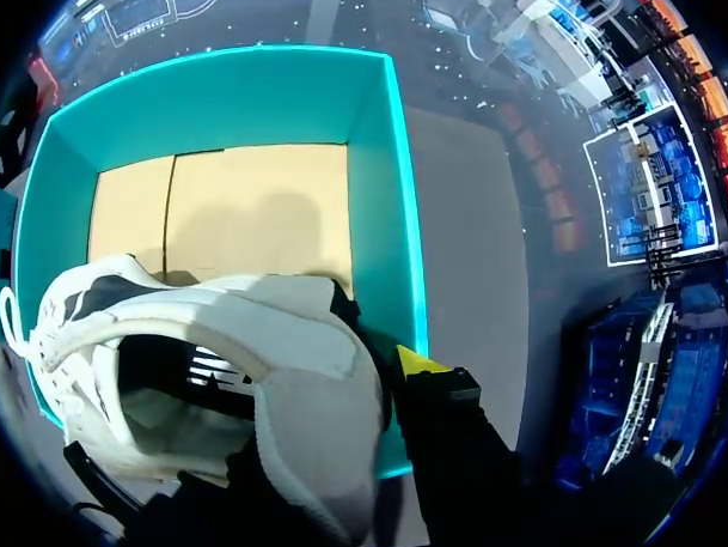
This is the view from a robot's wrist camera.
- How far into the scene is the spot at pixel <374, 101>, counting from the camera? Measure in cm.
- 16.7cm
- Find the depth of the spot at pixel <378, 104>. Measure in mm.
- 162mm
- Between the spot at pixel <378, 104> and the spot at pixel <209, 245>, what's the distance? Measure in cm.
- 20.8cm
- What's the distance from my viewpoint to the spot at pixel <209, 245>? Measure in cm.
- 22.7cm
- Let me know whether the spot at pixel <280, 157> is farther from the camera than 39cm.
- No
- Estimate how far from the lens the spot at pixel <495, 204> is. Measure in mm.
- 337mm
